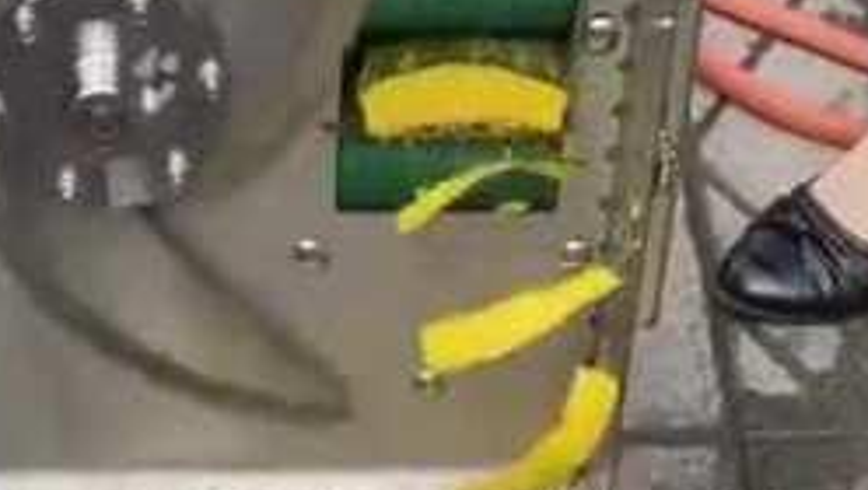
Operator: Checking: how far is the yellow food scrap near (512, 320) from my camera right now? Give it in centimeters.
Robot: 171.4 cm
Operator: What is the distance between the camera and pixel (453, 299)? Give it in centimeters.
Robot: 173.2 cm
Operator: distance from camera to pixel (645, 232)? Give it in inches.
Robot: 67.5 in
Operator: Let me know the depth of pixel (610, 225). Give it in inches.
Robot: 67.4 in
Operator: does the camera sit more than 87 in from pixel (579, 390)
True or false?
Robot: false
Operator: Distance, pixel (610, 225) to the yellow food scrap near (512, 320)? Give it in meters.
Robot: 0.055 m
